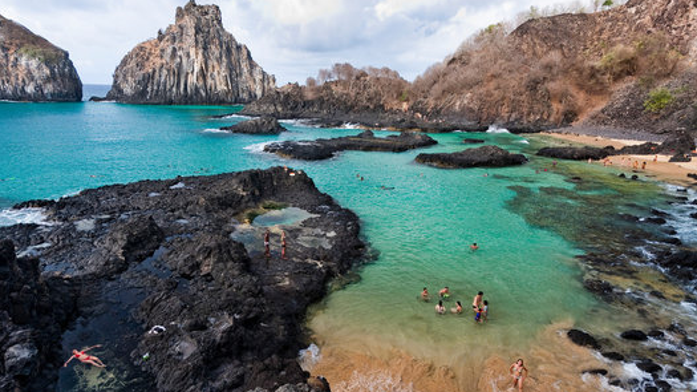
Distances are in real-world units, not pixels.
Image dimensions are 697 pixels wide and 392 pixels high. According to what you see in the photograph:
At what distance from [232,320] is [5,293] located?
785 cm

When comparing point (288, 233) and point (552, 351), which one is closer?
point (552, 351)

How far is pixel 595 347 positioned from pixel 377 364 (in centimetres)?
843

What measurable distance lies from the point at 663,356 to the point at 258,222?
2284 cm

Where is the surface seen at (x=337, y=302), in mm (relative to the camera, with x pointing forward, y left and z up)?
(17811, 495, -5011)

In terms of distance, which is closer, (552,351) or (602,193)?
(552,351)

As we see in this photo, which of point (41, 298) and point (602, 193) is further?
point (602, 193)

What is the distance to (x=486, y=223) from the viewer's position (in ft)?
93.5

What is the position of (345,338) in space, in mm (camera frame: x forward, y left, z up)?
(15074, 102, -5690)

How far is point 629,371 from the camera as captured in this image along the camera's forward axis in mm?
13134

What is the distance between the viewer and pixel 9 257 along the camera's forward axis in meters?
15.1

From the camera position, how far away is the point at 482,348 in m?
14.3

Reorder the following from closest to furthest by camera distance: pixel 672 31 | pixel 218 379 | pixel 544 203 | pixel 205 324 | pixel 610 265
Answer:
pixel 218 379
pixel 205 324
pixel 610 265
pixel 544 203
pixel 672 31

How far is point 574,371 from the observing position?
1315cm

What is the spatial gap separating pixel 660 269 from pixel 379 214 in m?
17.8

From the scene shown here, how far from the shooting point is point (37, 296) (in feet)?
48.5

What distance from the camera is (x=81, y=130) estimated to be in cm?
7694

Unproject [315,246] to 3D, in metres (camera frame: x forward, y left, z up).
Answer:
(23.06, 2.00, -3.08)

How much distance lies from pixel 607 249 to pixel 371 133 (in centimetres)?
5101

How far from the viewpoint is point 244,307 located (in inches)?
600

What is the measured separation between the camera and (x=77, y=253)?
20.8m

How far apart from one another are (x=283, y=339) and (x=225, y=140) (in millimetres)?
59162

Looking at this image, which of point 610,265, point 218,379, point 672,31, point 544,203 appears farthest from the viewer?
point 672,31
